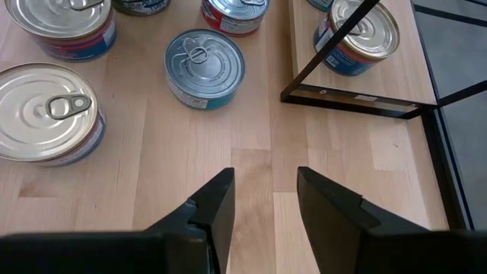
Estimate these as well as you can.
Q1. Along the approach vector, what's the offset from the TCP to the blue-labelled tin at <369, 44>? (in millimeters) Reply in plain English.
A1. The gripper's remaining advance to be level with the blue-labelled tin at <369, 44> is 183 mm.

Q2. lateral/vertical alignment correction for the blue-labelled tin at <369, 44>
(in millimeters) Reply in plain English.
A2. The alignment correction needed for the blue-labelled tin at <369, 44> in the gripper frame is 123 mm right and 55 mm up.

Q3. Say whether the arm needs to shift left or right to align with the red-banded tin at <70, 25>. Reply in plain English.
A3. With the gripper as reference, the red-banded tin at <70, 25> sits to the left.

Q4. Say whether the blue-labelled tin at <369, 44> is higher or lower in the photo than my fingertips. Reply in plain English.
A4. The blue-labelled tin at <369, 44> is higher in the photo.

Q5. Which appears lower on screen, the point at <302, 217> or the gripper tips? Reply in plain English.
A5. The point at <302, 217> is lower in the shot.

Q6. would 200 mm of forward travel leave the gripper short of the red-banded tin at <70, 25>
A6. No.

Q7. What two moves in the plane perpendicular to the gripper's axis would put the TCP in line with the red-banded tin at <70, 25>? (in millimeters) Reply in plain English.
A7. The alignment correction needed for the red-banded tin at <70, 25> in the gripper's own frame is 171 mm left and 72 mm up.

